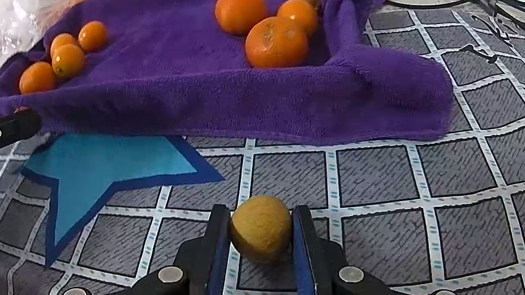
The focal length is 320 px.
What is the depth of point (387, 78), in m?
0.144
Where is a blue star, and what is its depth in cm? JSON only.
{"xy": [84, 170], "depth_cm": 18.2}
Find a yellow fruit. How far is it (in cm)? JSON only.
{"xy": [261, 221], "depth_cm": 10.6}
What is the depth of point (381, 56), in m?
0.147
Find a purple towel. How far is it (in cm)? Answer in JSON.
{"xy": [375, 101], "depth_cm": 15.1}
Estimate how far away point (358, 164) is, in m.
0.150
